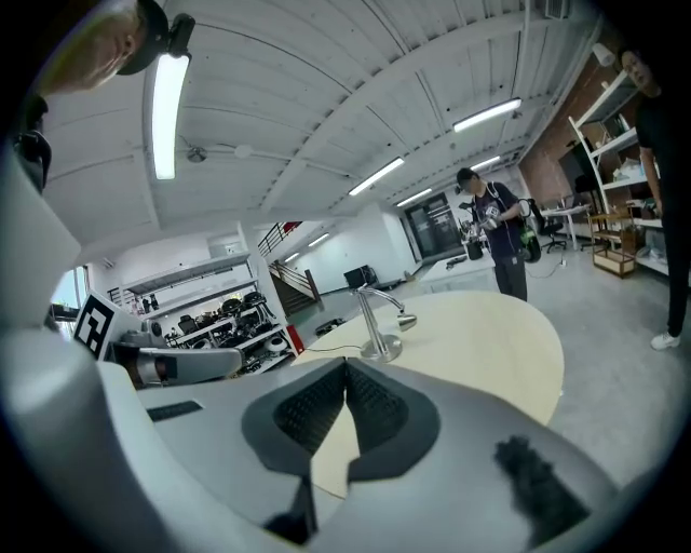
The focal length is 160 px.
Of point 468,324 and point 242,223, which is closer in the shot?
point 468,324

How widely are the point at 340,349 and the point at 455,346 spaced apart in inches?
18.74

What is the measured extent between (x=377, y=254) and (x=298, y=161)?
3.75m

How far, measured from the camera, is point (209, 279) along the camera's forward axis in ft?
21.02

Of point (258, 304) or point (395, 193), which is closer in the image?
point (258, 304)

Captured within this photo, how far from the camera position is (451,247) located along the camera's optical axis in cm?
504.3

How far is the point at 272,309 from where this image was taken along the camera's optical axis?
259.6 centimetres

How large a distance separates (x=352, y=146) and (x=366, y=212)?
2850 millimetres

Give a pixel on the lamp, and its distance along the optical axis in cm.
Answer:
(374, 328), 52.6 cm

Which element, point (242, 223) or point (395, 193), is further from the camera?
point (395, 193)

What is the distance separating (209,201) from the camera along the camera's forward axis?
2045mm

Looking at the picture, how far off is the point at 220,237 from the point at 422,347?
982.3cm

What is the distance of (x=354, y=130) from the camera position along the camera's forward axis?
1.88m

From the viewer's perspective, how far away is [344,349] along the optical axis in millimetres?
701

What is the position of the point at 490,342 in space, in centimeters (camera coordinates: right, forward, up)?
(40.7, 36.0, -18.9)

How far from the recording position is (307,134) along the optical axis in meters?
1.71

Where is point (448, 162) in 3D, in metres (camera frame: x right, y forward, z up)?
(2.833, 3.622, 3.275)

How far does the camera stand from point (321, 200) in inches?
151.89
